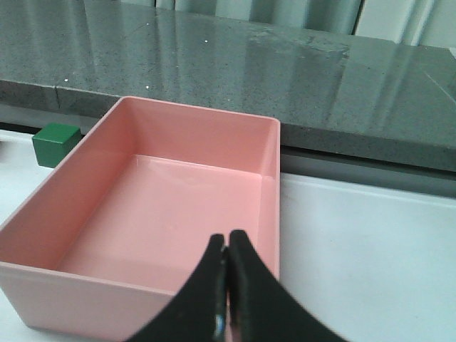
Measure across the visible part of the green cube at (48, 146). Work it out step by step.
Physical size ≈ 6.7 cm
Endpoints: (37, 158), (69, 125)
Size in pixels = sqrt((69 - 37)^2 + (158 - 125)^2) = 46 px
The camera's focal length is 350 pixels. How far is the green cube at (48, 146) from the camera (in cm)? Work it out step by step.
Distance = focal length * physical size / size in pixels = 350 * 6.7 / 46 = 51.0 cm
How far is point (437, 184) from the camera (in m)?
0.575
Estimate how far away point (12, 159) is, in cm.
54.0
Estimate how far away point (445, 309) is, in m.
0.405
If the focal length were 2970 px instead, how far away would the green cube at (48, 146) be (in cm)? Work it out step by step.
Distance = focal length * physical size / size in pixels = 2970 * 6.7 / 46 = 432.6 cm
